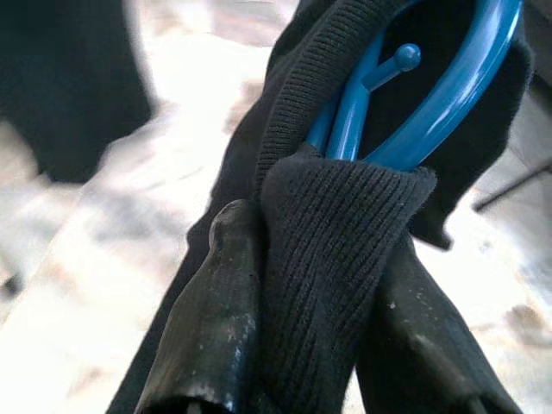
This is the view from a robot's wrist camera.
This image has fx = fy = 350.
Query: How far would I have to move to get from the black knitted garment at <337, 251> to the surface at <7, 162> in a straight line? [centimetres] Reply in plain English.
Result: Just about 96.4 cm.
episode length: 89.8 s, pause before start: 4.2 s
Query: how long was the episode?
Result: the episode was 89.8 s long.
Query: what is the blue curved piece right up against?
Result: it's right up against the black knit fabric, partly tucked behind its folds.
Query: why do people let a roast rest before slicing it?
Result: resting helps the meat hold onto its juices, so less runs out when you cut it.
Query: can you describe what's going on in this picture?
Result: two dark gripper fingers are pinching a black ribbed knit item near the middle of the view. a shiny blue curved piece with a small rounded knob pokes out among the folds. behind it there's a bright, pale floor with a marbled look and another dark, blurry shape at the upper left.
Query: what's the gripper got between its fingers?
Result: it's got a bunched-up piece of black ribbed knit fabric.
